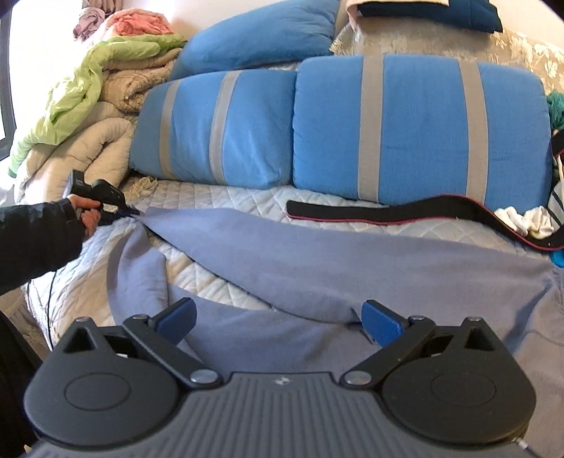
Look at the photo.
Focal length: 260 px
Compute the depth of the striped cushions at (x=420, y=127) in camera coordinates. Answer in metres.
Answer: The striped cushions at (x=420, y=127) sits about 0.417 m away.
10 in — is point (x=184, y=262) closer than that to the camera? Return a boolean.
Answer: false
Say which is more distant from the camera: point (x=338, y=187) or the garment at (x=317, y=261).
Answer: Point (x=338, y=187), by depth.
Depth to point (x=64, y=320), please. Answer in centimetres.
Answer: About 31.3 cm.
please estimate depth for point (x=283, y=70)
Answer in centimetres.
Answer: Point (x=283, y=70) sits about 59.4 cm away.
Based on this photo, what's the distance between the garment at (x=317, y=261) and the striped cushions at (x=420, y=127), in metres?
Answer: 0.326 m or so.
